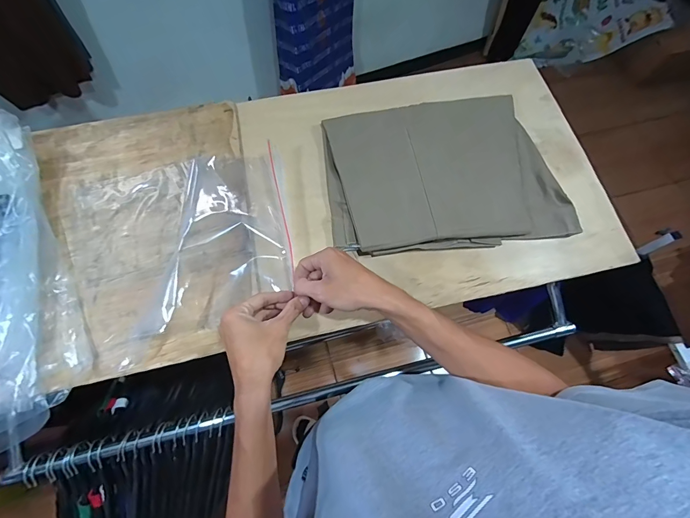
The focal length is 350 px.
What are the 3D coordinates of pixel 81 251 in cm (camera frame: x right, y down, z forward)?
(-38.1, -1.0, 50.0)

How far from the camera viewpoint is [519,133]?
1.908 feet

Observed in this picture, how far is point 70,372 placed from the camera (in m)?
0.440

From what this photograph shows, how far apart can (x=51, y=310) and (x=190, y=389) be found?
12.47 inches

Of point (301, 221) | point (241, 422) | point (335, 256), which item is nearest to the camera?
point (241, 422)

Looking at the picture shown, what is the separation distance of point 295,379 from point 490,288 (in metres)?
1.092

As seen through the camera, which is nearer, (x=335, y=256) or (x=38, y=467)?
(x=335, y=256)

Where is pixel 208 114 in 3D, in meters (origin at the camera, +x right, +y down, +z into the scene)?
(-0.231, -0.245, 0.586)

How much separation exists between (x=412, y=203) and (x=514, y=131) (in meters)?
0.233

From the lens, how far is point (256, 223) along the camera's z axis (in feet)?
1.722

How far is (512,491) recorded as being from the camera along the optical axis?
0.203 metres

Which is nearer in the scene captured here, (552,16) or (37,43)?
(37,43)

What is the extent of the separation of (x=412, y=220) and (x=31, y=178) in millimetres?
561

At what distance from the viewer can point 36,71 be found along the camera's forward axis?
112.4cm

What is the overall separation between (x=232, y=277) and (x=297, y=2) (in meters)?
1.207

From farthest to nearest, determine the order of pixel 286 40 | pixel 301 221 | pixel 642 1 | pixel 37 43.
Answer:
pixel 642 1
pixel 286 40
pixel 37 43
pixel 301 221

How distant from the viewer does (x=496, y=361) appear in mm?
399

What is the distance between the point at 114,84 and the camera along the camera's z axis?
1.432m

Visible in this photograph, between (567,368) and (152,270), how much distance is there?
1.594 metres

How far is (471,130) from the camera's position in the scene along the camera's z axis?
0.560 metres

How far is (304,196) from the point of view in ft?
1.786

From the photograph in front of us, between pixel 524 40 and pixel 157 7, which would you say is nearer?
pixel 157 7

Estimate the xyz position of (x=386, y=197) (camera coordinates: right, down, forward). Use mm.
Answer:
(63, -93, 521)
